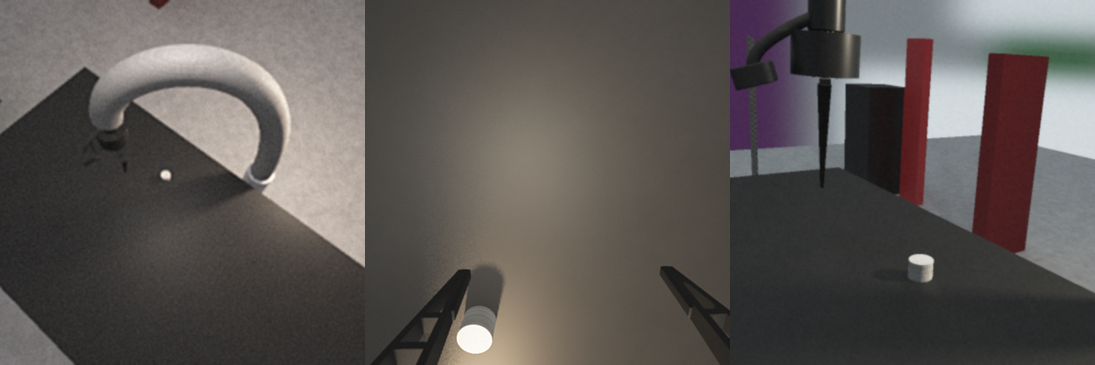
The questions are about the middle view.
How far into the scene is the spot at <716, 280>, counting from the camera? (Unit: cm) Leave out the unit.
24.6
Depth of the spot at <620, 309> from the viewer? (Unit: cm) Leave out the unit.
25.1
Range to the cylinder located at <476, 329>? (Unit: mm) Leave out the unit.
226
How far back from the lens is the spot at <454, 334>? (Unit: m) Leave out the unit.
0.254
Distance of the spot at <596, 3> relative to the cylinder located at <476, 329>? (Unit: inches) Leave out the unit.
10.1
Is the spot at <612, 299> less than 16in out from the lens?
yes
